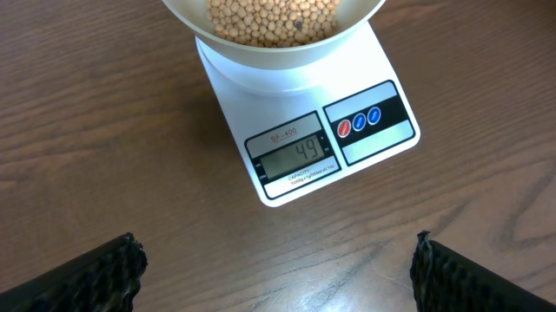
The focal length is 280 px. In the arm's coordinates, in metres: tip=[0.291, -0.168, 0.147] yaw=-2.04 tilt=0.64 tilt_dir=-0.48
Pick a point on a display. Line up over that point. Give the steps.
Display: at (304, 152)
Spot straight below the gripper: (276, 227)
Error right in the picture ≈ 0.023 m
Error up in the picture ≈ 0.065 m
Picture right, in the arm's axes = (cos(yaw), sin(yaw)) = (cos(-2.04), sin(-2.04)) = (-0.452, -0.892)
Picture up, in the arm's axes = (-sin(yaw), cos(yaw)) = (0.892, -0.452)
Move = error right × picture right + error up × picture up = 0.023 × (-0.452, -0.892) + 0.065 × (0.892, -0.452) = (0.048, -0.050) m
Goal = tip + move = (0.291, -0.168) + (0.048, -0.050) = (0.339, -0.218) m
Distance to move = √(0.048² + (-0.050)²) = 0.069 m
Already lined up (within 0.02 m)? 0.069 ≥ 0.02, so no
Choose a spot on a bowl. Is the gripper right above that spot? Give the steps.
Bowl: at (269, 55)
Spot straight below the gripper: (276, 227)
Error right in the picture ≈ -0.006 m
Error up in the picture ≈ 0.106 m
Picture right, in the arm's axes = (cos(yaw), sin(yaw)) = (cos(-2.04), sin(-2.04)) = (-0.452, -0.892)
Picture up, in the arm's axes = (-sin(yaw), cos(yaw)) = (0.892, -0.452)
Move = error right × picture right + error up × picture up = -0.006 × (-0.452, -0.892) + 0.106 × (0.892, -0.452) = (0.097, -0.043) m
Goal = tip + move = (0.291, -0.168) + (0.097, -0.043) = (0.388, -0.211) m
Distance to move = √(0.097² + (-0.043)²) = 0.106 m
Lined up (within 0.02 m)? 0.106 ≥ 0.02, so no
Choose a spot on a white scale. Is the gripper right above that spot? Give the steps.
White scale: at (321, 120)
Spot straight below the gripper: (276, 227)
Error right in the picture ≈ 0.038 m
Error up in the picture ≈ 0.091 m
Picture right, in the arm's axes = (cos(yaw), sin(yaw)) = (cos(-2.04), sin(-2.04)) = (-0.452, -0.892)
Picture up, in the arm's axes = (-sin(yaw), cos(yaw)) = (0.892, -0.452)
Move = error right × picture right + error up × picture up = 0.038 × (-0.452, -0.892) + 0.091 × (0.892, -0.452) = (0.064, -0.075) m
Goal = tip + move = (0.291, -0.168) + (0.064, -0.075) = (0.355, -0.243) m
Distance to move = √(0.064² + (-0.075)²) = 0.099 m
Lined up (within 0.02 m)? 0.099 ≥ 0.02, so no
